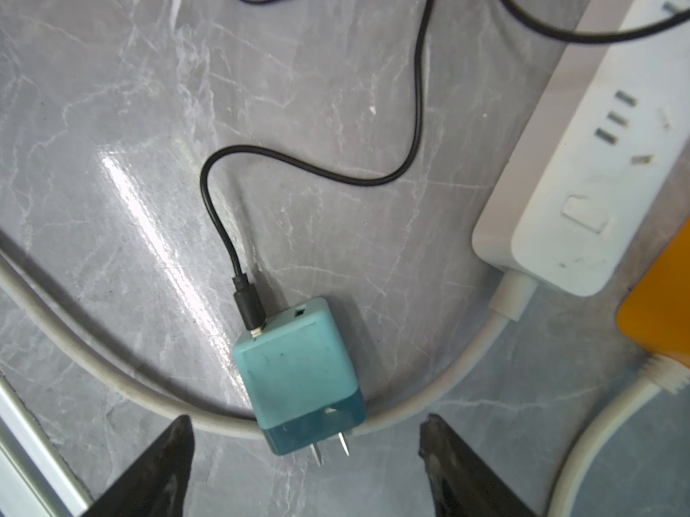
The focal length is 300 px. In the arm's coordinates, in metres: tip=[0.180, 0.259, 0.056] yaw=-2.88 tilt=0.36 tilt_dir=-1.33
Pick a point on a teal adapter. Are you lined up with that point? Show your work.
Teal adapter: pixel (295, 368)
Spot straight below the gripper: (310, 397)
Gap right in the image: about -0.005 m
Gap up in the image: about 0.011 m
Image right, in the arm's axes = (cos(yaw), sin(yaw)) = (cos(-2.88), sin(-2.88)) = (-0.966, -0.259)
Image up, in the arm's axes = (-sin(yaw), cos(yaw)) = (0.259, -0.966)
Move = gap right * image right + gap up * image up = -0.005 * (-0.966, -0.259) + 0.011 * (0.259, -0.966) = (0.008, -0.009) m
Target = tip + move = (0.180, 0.259) + (0.008, -0.009) = (0.188, 0.250) m
Distance to move = sqrt(0.008^2 + (-0.009)^2) = 0.012 m
Lined up (within 0.02 m)? 0.012 < 0.02, so yes
